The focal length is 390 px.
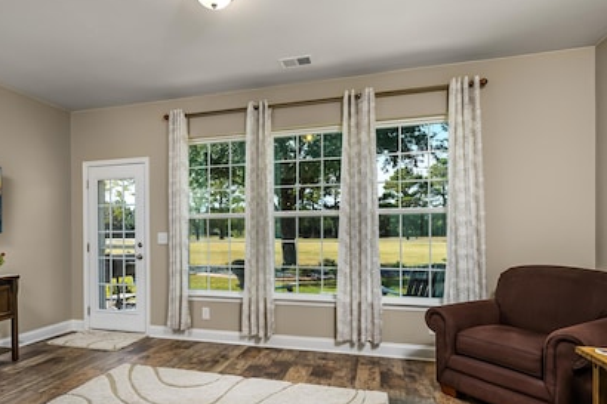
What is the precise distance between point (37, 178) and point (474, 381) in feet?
16.0

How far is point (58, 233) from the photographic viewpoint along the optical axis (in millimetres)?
4515

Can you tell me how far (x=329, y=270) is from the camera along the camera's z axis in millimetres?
4211

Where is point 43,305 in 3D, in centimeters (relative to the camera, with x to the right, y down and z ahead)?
(-314, 125, 418)

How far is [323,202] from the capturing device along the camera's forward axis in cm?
428

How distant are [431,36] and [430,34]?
35 millimetres

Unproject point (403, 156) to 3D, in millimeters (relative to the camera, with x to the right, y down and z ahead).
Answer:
(985, -448, 4189)

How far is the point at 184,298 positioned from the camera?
4273 millimetres

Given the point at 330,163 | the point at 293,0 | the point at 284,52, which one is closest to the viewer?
the point at 293,0

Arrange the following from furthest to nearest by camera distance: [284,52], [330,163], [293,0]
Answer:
[330,163]
[284,52]
[293,0]

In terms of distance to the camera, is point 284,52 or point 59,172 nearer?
point 284,52

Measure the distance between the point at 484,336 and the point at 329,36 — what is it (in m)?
2.62

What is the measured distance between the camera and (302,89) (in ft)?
14.3

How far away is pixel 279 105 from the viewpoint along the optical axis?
171 inches

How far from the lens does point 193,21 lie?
2985 millimetres

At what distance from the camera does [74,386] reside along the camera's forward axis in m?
2.76

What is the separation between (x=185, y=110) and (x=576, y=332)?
4140mm

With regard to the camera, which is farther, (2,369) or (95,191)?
(95,191)

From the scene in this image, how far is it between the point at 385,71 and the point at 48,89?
3.68 m

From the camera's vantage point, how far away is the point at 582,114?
12.8ft

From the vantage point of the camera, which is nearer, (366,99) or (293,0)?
(293,0)

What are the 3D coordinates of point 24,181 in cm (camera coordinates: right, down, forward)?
(-323, -24, 409)

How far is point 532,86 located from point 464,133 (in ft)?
2.43
